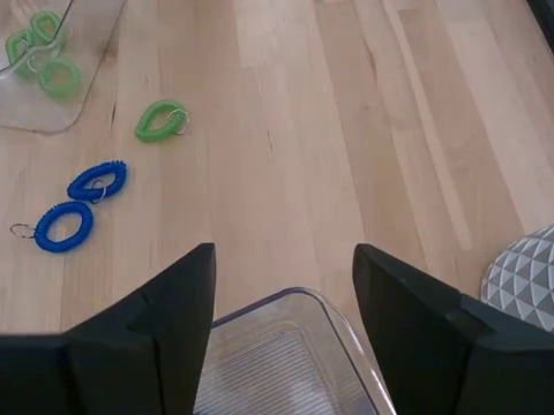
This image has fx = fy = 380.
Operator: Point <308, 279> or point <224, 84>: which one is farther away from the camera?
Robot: point <224, 84>
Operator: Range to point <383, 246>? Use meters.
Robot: 0.345 metres
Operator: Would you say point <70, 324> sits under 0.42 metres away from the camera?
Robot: yep
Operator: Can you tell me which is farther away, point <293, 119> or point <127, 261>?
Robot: point <293, 119>
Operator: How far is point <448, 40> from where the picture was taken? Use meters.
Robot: 0.434 metres
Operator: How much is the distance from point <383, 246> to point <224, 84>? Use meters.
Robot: 0.238 metres
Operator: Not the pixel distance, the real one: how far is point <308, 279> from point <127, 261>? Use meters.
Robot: 0.166 metres
